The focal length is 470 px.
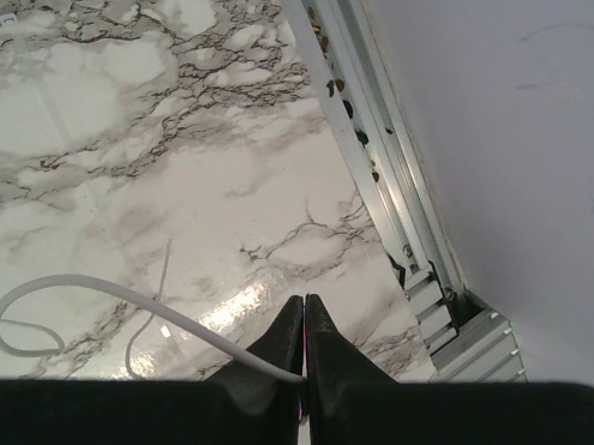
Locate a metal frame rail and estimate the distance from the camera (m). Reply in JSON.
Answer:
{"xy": [376, 162], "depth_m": 0.377}

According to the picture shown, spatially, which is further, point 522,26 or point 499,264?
point 499,264

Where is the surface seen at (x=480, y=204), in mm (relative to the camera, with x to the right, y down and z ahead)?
(151, -15, 383)

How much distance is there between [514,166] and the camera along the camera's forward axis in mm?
320

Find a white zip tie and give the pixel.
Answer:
(82,281)

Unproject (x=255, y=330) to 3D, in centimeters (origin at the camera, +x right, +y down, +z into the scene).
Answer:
(-3.0, 7.8, 34.0)

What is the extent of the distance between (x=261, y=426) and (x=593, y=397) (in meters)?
0.03

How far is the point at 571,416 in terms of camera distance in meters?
0.03

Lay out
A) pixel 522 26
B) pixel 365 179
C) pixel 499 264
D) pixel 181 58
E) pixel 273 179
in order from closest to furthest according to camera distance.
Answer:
pixel 522 26 < pixel 181 58 < pixel 273 179 < pixel 365 179 < pixel 499 264

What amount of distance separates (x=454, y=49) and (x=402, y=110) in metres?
0.10

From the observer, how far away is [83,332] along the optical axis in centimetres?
29.6

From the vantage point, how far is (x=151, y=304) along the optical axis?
0.31 metres

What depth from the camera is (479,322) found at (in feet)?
1.52

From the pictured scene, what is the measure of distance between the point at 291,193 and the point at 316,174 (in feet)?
0.07

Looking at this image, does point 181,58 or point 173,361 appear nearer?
point 181,58

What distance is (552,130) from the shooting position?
0.27 m

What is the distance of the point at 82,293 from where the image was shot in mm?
290

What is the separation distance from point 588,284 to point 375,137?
18.8 cm

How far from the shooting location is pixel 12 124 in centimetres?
25.6
